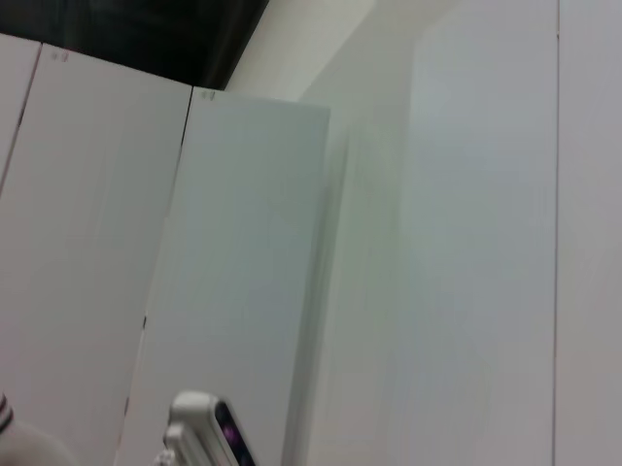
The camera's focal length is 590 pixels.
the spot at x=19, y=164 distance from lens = 1.40 metres.
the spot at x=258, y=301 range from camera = 1.42 metres.
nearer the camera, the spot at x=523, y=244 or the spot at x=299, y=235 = The spot at x=523, y=244.
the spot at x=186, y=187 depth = 1.46 metres.
